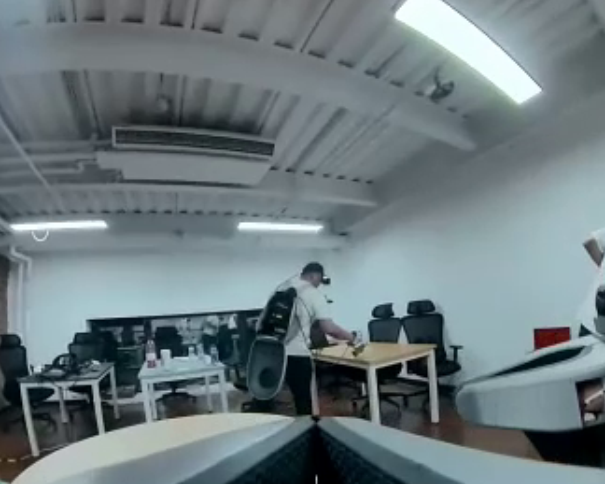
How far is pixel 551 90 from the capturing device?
191.1cm

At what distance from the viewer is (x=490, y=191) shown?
264.4 centimetres

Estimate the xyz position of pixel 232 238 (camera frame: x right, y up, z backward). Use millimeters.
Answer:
(-1135, 72, -4524)

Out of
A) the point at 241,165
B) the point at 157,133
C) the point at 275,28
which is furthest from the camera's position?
the point at 241,165

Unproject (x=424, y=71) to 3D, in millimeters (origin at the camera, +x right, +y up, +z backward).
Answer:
(995, 1452, -2100)

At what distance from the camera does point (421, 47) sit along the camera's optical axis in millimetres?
1862

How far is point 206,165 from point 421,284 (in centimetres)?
293.4

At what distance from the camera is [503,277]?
2480 millimetres

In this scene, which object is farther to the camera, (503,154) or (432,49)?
(503,154)

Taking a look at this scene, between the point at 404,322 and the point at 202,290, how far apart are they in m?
3.285

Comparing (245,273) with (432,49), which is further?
(245,273)

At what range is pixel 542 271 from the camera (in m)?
2.107

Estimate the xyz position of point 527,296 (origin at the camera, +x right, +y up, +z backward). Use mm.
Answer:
(2176, -467, -2221)

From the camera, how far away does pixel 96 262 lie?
3.999 m

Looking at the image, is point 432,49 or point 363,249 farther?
point 363,249

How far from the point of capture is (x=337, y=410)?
288.9cm

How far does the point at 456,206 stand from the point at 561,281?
4.650ft

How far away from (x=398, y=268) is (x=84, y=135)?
4.059m

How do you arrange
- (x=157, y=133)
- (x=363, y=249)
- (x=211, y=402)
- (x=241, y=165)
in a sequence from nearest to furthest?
(x=157, y=133) → (x=241, y=165) → (x=211, y=402) → (x=363, y=249)

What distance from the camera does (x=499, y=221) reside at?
2548mm

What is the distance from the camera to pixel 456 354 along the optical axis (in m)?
2.729

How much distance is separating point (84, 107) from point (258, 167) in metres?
1.694

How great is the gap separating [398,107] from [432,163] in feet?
4.300
